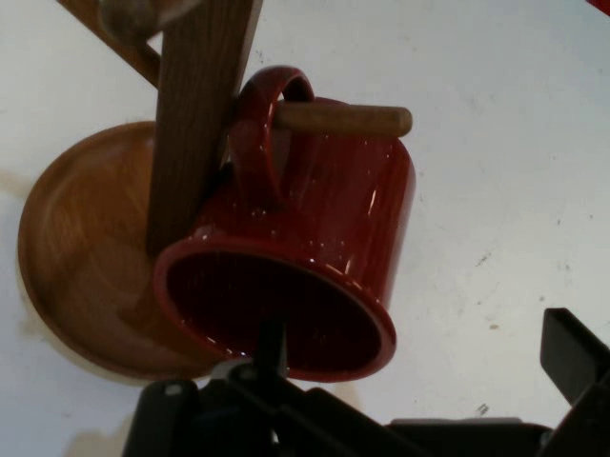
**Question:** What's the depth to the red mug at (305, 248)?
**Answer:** Estimated at 7.9 in.

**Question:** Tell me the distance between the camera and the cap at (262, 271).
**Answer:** I can't spot any cap.

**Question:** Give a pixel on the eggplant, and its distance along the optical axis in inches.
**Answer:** I don't see an eggplant.

